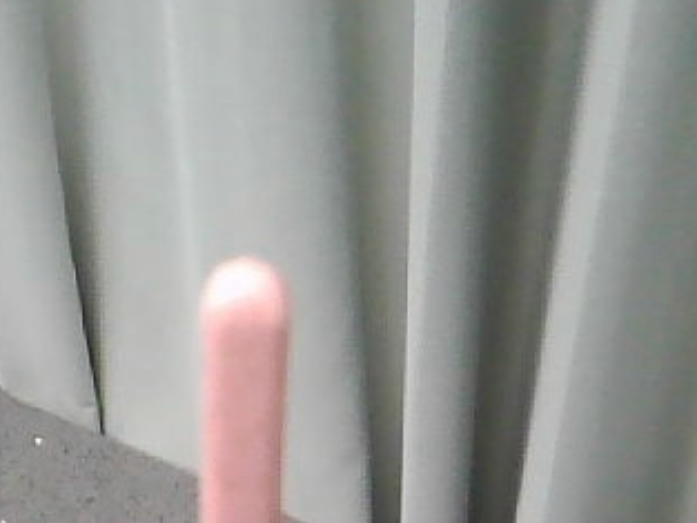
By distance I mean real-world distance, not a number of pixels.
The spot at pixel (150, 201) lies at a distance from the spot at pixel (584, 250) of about 24.0 cm.
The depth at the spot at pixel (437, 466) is 56.8 cm.
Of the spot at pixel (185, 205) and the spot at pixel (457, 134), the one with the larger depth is the spot at pixel (185, 205).
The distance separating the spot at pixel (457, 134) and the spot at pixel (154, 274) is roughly 21.2 cm.
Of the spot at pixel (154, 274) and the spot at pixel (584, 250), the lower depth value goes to the spot at pixel (584, 250).
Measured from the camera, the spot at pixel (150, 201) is 60.2 cm away.
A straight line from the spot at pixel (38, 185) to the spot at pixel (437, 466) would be 27.4 cm long.
